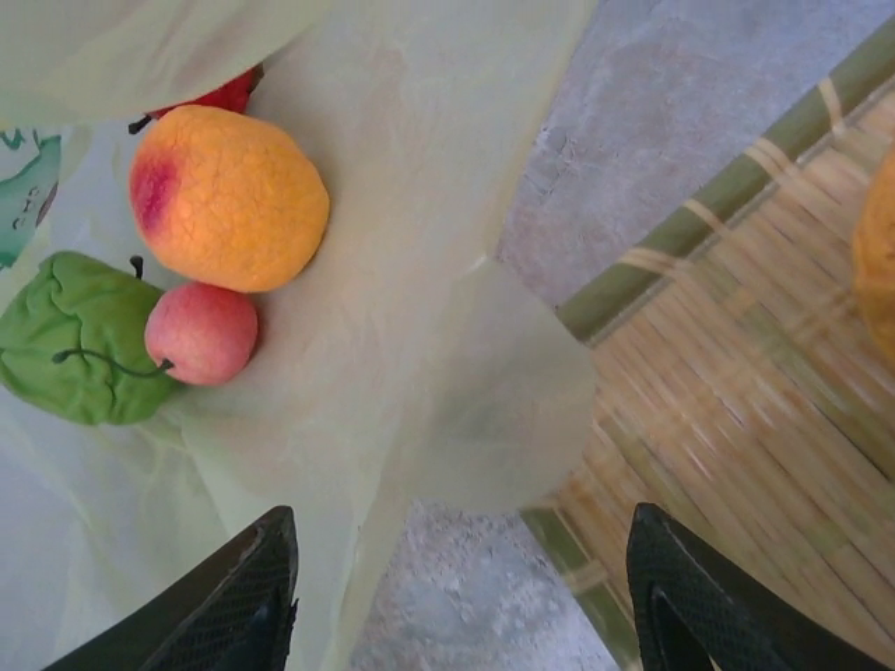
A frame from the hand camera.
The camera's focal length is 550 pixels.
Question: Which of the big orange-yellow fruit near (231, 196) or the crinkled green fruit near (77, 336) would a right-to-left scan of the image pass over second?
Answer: the crinkled green fruit

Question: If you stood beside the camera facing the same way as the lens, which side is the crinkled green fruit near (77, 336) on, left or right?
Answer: left

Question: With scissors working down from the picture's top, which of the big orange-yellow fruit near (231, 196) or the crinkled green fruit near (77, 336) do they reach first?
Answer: the big orange-yellow fruit

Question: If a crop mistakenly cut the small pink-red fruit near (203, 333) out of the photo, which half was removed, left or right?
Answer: left

